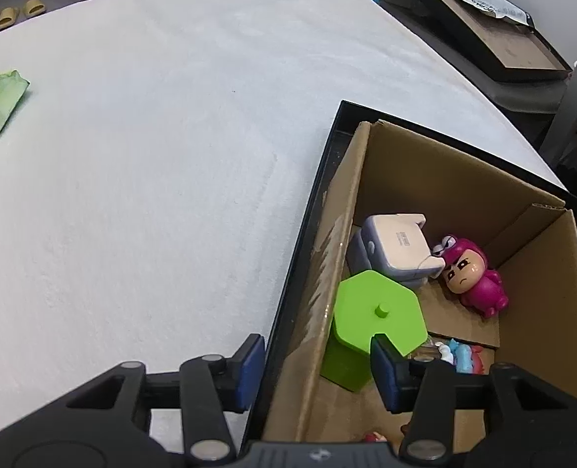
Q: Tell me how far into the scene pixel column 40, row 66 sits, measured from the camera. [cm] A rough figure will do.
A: roughly 34 centimeters
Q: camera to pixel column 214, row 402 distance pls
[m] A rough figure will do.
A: roughly 0.08 meters
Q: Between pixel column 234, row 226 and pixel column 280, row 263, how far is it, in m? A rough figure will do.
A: roughly 0.04 meters
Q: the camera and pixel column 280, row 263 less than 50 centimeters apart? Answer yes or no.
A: yes
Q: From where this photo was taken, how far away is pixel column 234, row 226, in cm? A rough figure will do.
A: roughly 26 centimeters
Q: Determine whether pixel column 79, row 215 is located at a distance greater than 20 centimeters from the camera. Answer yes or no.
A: yes
